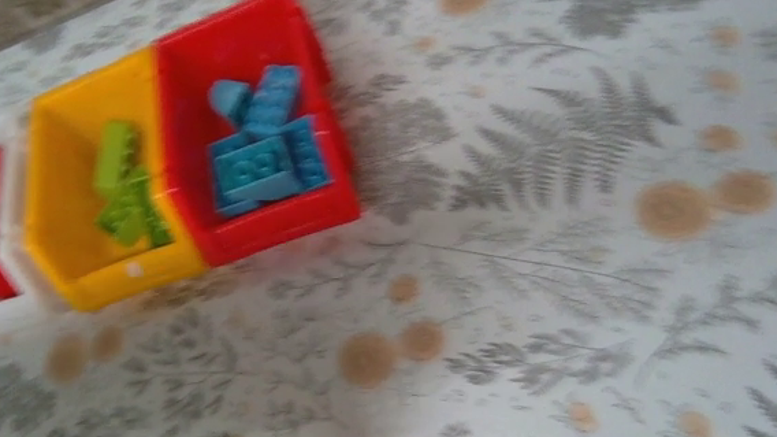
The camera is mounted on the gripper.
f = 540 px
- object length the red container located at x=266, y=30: 0.181 m
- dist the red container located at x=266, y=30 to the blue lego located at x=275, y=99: 0.052 m
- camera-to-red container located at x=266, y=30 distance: 0.415 m
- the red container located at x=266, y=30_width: 0.120 m
